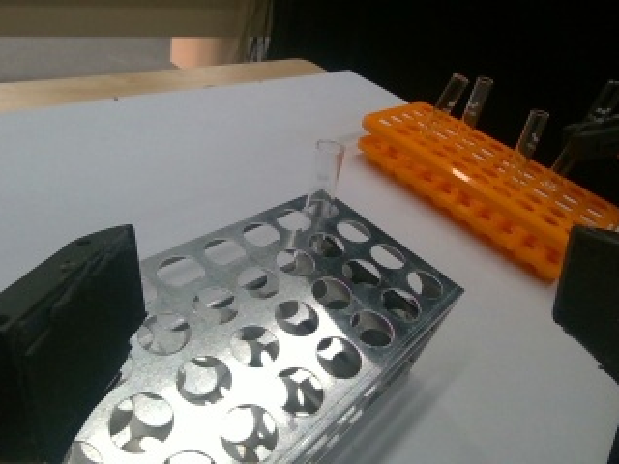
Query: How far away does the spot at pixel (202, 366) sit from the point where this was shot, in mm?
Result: 148
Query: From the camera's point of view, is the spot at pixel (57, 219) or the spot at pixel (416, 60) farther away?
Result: spot at pixel (416, 60)
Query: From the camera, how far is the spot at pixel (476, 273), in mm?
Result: 354
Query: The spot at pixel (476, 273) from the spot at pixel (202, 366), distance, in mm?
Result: 273
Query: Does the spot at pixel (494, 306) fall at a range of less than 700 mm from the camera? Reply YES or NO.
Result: YES
